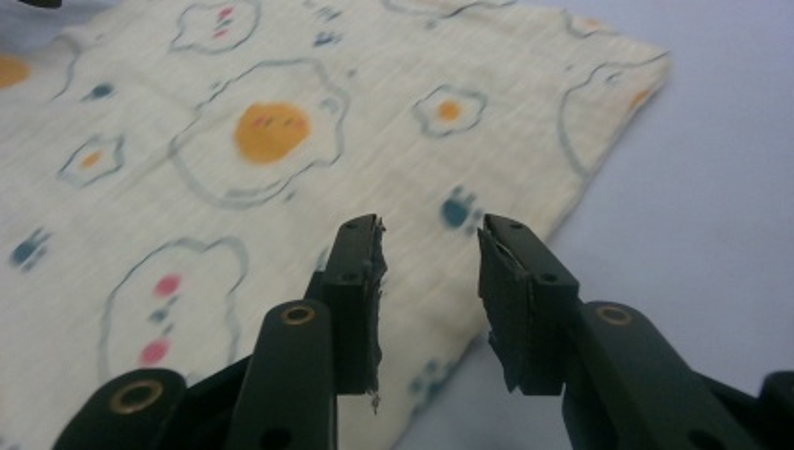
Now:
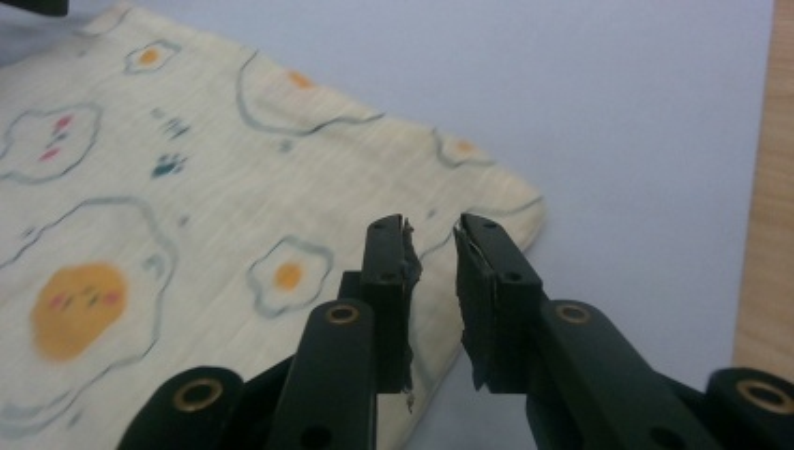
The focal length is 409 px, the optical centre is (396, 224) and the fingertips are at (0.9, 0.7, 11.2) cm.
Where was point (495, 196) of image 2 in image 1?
[625, 54]
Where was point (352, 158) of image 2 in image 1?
[492, 33]
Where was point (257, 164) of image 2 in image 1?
[407, 36]
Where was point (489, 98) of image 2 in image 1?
out of view
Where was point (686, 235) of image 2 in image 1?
out of view
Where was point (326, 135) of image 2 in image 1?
[467, 16]
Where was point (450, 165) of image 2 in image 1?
[580, 36]
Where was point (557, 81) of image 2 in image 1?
out of view
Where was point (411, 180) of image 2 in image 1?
[546, 47]
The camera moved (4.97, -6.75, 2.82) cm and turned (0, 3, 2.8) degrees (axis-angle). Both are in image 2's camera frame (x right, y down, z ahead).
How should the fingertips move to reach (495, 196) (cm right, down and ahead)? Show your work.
Match in image 1: (625, 54)
Lens distortion: small
With the camera's turn undone = (625, 54) rotated by (0, -3, -2.8) degrees = (589, 48)
Disparity in y = 48 − 196 = -148 px
Pixels from centre = 48 − 224 = -176 px
Depth = (focal length × move down − pixels from centre × move ahead) / disparity = (409 × (-6.75) − (-176) × 2.82) / (-148) = (-2760.75 − (-496.32)) / (-148) = -2264.43 / (-148) = 15.3 cm
Right of the camera = (x − centre x) × depth / focal length = (495 − 396) × 15.3 / 409 = 3.7 cm
Down from the camera = (y − centre y) × depth / focal length = (196 − 224) × 15.3 / 409 = -1.0 cm
Offset = (right, down, depth) − fingertips = (3.7, -1.0, 15.3) − (0.9, 0.7, 11.2) = (2.8, -1.7, 4.1) cm
Between the fingers? no
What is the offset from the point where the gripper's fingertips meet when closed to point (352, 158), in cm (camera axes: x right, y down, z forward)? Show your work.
Match in image 1: (492, 33)
Lens distortion: small
With the camera's turn undone = (492, 33) rotated by (0, -3, -2.8) degrees = (460, 31)
Disparity in y = 31 − 158 = -127 px
Pixels from centre = 31 − 224 = -193 px
Depth = (focal length × move down − pixels from centre × move ahead) / disparity = (409 × (-6.75) − (-193) × 2.82) / (-127) = (-2760.75 − (-544.26)) / (-127) = -2216.49 / (-127) = 17.5 cm
Right of the camera = (x − centre x) × depth / focal length = (352 − 396) × 17.5 / 409 = -1.9 cm
Down from the camera = (y − centre y) × depth / focal length = (158 − 224) × 17.5 / 409 = -2.8 cm
Offset = (right, down, depth) − fingertips = (-1.9, -2.8, 17.5) − (0.9, 0.7, 11.2) = (-2.8, -3.5, 6.3) cm
Between the fingers? no
